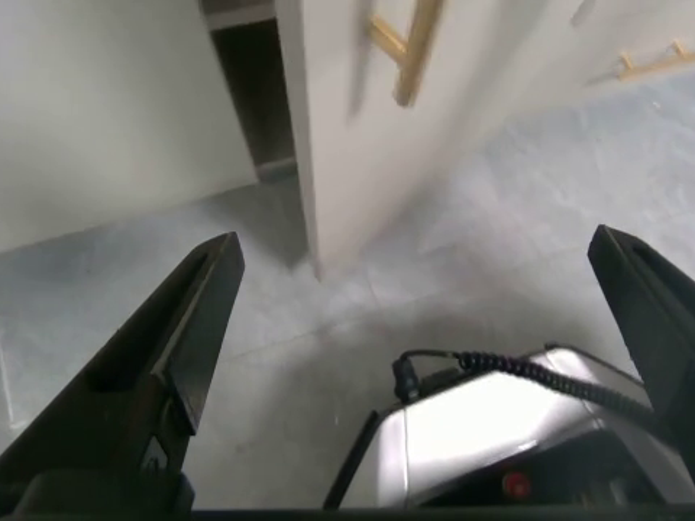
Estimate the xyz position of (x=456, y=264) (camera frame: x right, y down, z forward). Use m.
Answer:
(0.178, 0.006, 0.760)

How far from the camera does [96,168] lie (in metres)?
0.48

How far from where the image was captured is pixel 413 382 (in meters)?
0.53

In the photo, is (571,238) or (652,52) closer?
(652,52)

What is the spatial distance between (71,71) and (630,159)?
0.86 meters

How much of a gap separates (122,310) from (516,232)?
624 millimetres

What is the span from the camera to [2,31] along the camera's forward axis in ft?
1.02

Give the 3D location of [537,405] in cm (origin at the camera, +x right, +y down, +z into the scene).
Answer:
(21.0, 16.1, 50.4)

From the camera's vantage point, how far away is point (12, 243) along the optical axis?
1.904ft

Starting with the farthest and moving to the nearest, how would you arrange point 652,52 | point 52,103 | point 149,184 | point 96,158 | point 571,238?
point 571,238
point 652,52
point 149,184
point 96,158
point 52,103

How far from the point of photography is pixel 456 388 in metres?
0.50

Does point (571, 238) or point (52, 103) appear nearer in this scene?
point (52, 103)

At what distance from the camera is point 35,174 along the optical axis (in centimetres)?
46.1

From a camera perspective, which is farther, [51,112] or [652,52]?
[652,52]

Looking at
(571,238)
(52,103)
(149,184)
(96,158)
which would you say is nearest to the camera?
(52,103)

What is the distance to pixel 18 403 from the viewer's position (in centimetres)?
66.8

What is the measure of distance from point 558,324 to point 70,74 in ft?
2.39

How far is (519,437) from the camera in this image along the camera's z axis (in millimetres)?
498

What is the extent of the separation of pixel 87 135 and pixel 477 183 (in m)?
0.57

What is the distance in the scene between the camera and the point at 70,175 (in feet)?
1.57

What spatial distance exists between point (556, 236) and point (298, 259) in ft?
1.44

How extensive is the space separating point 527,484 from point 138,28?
54.0cm

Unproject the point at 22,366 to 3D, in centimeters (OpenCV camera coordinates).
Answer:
(-44.4, 14.6, 67.6)
